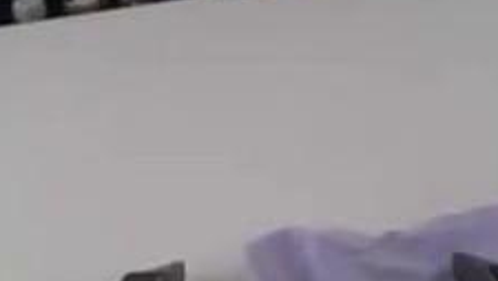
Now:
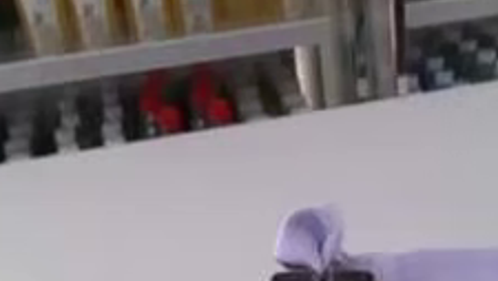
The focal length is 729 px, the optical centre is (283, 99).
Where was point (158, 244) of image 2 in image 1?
[237, 171]
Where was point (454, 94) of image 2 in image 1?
out of view
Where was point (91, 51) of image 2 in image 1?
out of view
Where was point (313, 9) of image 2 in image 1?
out of view
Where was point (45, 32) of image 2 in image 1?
out of view
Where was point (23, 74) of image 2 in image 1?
out of view
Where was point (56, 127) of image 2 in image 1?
out of view
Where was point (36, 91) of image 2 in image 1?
out of view
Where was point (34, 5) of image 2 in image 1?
out of view
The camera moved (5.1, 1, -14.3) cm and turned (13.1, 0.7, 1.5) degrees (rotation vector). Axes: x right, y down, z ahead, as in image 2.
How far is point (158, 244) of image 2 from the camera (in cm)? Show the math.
In image 1: (237, 171)
Lens distortion: small
With the camera's turn undone = (237, 171) rotated by (-13.1, -0.7, -1.5) degrees = (230, 348)
Disparity in y = 348 - 244 = 104 px
Pixels from centre = 348 - 99 = 249 px
Depth = (focal length * move down - pixels from centre * move ahead) / disparity = (729 * 1 - 249 * (-14.3)) / 104 = (729 - (-3560.7)) / 104 = 4289.7 / 104 = 41.2 cm
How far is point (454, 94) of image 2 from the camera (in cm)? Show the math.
In image 1: out of view, so can't triangulate
Estimated depth ≈ 58.3 cm
